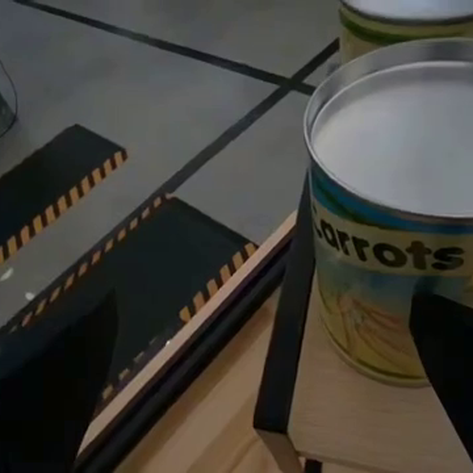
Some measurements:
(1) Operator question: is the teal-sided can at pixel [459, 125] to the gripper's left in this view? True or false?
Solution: False
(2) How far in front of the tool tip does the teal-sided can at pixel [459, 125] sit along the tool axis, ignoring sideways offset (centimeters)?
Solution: 1.1
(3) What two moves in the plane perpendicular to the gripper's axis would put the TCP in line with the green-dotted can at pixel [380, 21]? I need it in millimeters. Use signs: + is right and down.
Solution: (38, -76)
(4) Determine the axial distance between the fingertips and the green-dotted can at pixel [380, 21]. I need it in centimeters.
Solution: 6.1
